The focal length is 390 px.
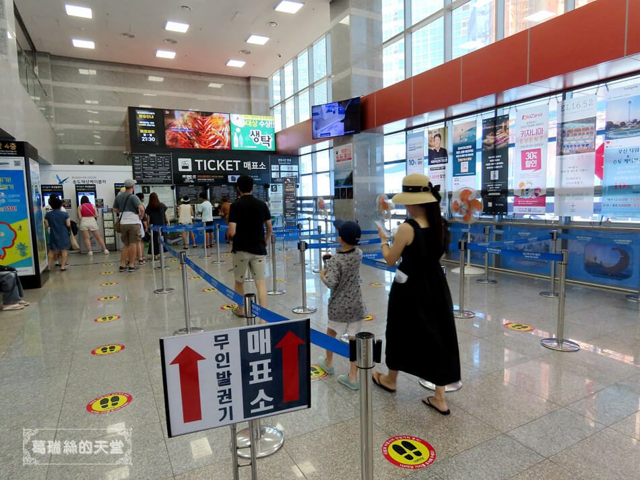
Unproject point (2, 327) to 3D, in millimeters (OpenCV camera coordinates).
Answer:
(-3746, 1033, 4641)

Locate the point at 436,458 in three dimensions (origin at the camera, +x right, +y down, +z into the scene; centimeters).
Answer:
(65, 121, 219)

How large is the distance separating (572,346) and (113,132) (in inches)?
634

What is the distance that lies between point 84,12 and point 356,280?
12.0 metres

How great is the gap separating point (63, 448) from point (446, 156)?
7.99 m

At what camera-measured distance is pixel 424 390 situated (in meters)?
2.99

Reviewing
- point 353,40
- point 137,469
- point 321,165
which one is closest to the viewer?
point 137,469

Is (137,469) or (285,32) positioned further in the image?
(285,32)

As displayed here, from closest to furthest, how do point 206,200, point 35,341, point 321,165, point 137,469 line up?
point 137,469 < point 35,341 < point 206,200 < point 321,165

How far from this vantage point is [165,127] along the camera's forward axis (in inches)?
491

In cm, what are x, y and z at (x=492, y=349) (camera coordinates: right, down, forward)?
(163, 103, 370)

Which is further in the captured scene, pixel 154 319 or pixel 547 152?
pixel 547 152

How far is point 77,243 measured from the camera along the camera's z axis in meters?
11.2

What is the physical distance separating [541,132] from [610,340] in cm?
405

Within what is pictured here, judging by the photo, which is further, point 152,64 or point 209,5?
point 152,64

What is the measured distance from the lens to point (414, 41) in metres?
9.59

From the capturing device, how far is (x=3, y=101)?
5980 millimetres

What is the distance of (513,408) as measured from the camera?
2.68m

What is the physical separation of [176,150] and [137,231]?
220 inches

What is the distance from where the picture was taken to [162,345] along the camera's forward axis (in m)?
1.35

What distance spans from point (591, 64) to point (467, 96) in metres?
2.00

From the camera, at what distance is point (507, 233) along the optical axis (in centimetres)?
728

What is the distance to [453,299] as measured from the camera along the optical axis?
5.60 metres
